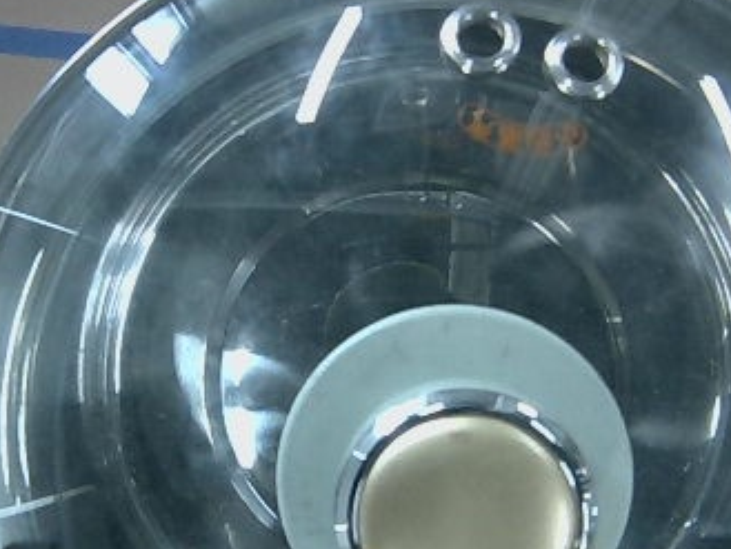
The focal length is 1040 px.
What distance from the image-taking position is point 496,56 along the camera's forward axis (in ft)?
0.801

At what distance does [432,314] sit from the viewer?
0.198 m

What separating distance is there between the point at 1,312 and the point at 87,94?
5.5cm

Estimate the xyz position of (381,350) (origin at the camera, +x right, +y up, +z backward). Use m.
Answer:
(0.003, -0.014, -0.196)

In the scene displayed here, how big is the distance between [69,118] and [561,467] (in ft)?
0.432

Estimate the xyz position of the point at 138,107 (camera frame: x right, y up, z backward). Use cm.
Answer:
(-5.2, 3.8, -23.8)

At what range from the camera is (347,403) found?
196mm

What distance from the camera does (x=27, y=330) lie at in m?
0.243

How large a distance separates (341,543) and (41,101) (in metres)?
0.118

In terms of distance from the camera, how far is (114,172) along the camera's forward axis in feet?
0.796

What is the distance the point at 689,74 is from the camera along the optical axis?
0.238 m

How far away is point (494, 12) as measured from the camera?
239mm

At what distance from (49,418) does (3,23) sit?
174mm

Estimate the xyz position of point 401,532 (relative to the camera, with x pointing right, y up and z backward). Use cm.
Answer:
(0.6, -4.4, -17.7)

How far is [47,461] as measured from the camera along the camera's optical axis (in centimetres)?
25.0

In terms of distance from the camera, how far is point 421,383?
18.9cm

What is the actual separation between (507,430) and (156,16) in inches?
4.68
